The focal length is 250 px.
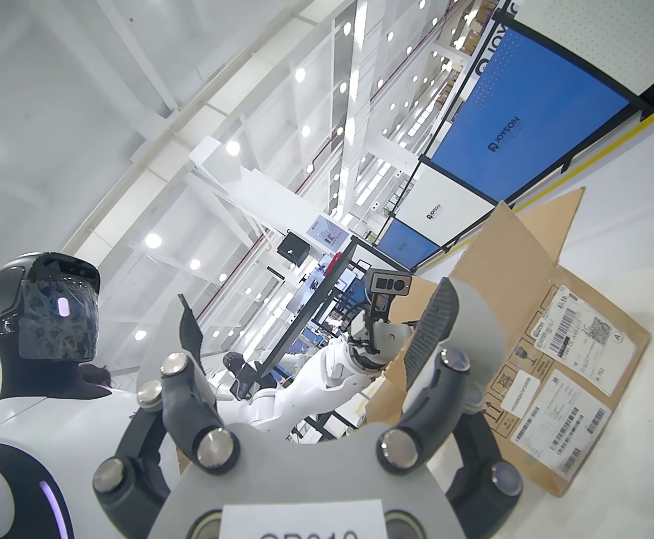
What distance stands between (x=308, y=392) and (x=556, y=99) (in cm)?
255.0

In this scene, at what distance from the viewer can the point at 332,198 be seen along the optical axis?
7.524 m

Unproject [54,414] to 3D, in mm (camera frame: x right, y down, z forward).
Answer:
(-382, 196, 342)

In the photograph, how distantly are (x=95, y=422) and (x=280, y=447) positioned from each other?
47.5 centimetres

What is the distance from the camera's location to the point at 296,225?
4.451 metres

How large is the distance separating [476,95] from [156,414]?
2.744 meters

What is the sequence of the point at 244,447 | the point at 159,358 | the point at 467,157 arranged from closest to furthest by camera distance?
the point at 244,447
the point at 159,358
the point at 467,157

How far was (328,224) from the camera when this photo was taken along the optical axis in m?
4.405

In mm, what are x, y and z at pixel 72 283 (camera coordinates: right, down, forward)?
(-470, 9, 461)

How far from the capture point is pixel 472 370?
0.075 metres

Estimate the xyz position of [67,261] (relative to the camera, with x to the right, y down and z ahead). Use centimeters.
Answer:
(-48.4, -3.4, 46.1)

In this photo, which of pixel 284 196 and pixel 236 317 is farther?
pixel 236 317

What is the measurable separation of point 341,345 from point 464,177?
2945 mm

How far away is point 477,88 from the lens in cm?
183.6

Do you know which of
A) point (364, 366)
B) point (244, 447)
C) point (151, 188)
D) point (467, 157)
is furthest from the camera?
point (151, 188)

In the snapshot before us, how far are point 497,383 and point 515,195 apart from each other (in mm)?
3013

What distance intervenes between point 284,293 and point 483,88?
6.024 metres

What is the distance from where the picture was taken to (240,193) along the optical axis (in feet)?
15.101

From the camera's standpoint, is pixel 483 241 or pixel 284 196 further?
pixel 284 196

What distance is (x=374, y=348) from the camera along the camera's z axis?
1.125 ft

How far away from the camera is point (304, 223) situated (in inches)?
174.82

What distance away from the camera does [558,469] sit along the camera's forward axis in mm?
252

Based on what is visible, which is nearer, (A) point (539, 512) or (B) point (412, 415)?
(B) point (412, 415)
